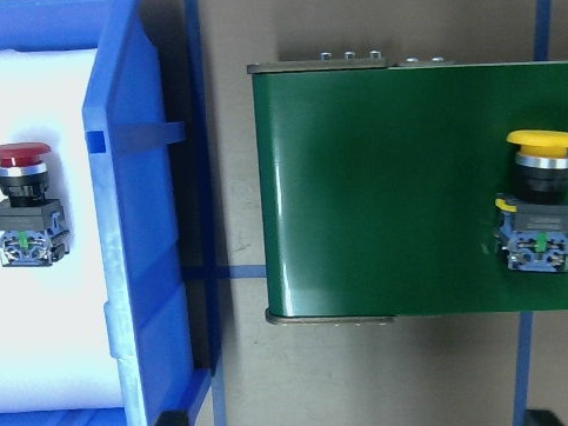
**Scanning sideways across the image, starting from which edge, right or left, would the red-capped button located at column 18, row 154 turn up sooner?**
left

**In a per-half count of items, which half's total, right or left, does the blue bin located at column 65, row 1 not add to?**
right

